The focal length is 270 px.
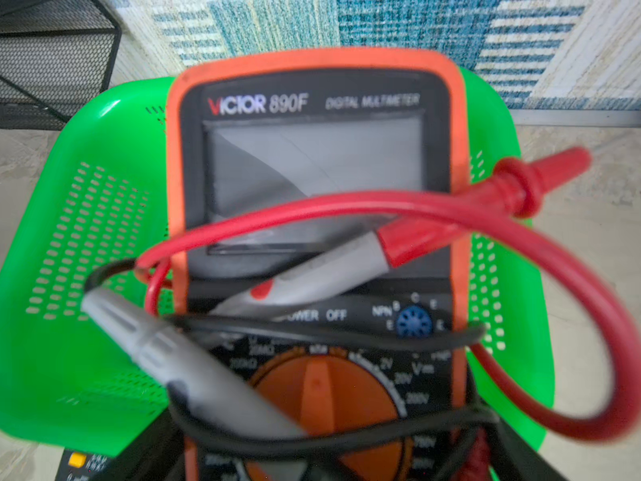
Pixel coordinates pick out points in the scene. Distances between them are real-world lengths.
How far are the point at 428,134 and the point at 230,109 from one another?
0.058 meters

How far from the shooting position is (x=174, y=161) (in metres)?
0.083

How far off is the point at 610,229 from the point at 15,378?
1.613 ft

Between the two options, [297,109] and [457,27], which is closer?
[297,109]

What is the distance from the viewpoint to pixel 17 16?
31.2 centimetres

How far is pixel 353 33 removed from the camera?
0.891ft

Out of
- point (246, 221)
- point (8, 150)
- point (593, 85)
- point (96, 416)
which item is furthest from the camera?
point (8, 150)

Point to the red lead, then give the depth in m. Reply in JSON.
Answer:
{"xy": [630, 361], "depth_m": 0.043}

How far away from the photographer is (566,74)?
10.63 inches

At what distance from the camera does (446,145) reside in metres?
0.075

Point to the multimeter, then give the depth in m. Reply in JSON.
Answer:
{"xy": [312, 167], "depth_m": 0.079}

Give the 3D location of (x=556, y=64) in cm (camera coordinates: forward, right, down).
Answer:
(26.4, 23.8, -16.5)

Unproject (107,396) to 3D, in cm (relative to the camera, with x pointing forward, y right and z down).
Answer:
(20.5, -15.8, 10.8)

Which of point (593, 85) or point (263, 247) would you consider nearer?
point (263, 247)

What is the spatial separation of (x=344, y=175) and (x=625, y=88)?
39.0cm

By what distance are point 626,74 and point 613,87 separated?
14 mm

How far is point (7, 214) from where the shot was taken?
1.217 ft

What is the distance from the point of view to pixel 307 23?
0.881ft

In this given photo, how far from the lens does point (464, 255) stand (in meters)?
0.074
